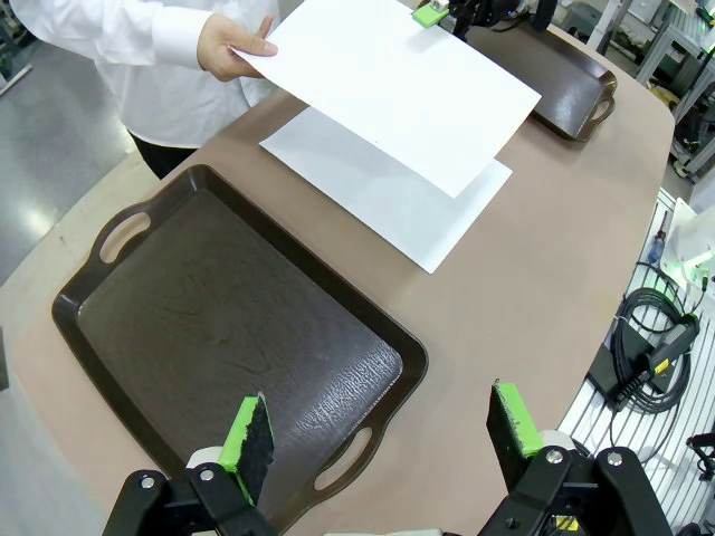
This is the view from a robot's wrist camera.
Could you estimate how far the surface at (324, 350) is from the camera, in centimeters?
Depth: 43.5 cm.

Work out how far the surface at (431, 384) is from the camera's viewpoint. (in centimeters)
42.9 cm or so.

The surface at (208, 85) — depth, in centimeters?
Estimated at 58.6 cm.

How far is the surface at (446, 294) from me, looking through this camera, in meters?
Somewhere near 0.470 m.

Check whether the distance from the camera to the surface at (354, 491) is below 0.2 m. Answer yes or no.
no

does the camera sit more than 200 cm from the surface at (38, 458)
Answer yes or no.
no

